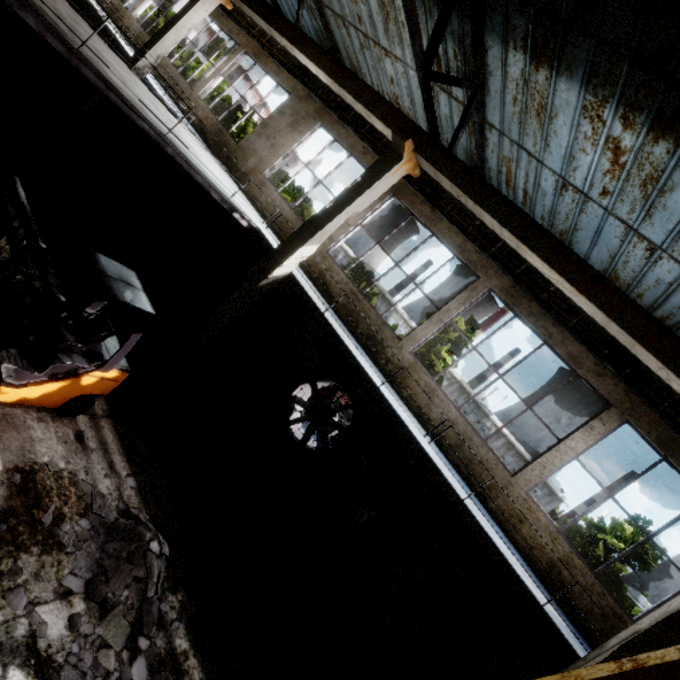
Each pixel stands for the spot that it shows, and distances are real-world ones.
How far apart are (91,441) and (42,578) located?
242 cm

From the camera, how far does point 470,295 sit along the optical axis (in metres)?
11.2

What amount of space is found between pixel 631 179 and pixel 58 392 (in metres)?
9.72

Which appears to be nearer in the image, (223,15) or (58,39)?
(58,39)

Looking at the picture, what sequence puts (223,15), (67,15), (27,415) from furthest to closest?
1. (223,15)
2. (67,15)
3. (27,415)

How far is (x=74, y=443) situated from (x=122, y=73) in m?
7.66

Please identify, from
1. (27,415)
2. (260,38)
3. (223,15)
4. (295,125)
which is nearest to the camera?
(27,415)

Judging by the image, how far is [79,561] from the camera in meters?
5.44

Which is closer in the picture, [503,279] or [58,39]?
[58,39]

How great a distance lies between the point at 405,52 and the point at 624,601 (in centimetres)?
2585

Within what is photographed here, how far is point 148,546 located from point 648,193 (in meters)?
9.51

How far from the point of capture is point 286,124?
48.7 ft

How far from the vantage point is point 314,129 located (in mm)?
14435

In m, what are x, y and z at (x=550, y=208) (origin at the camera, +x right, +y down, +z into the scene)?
(4.78, -3.01, 9.99)

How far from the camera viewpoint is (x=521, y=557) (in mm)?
9334

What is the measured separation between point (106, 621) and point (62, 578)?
0.76m

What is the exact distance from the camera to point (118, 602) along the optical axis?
5371mm

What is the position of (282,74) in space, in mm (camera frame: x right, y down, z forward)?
(-2167, -9832, 15551)

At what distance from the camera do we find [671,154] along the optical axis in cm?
631

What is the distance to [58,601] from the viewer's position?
4918 mm

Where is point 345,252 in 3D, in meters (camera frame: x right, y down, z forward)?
(0.63, -13.00, 63.57)

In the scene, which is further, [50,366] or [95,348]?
[95,348]

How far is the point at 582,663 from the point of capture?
21.1 ft
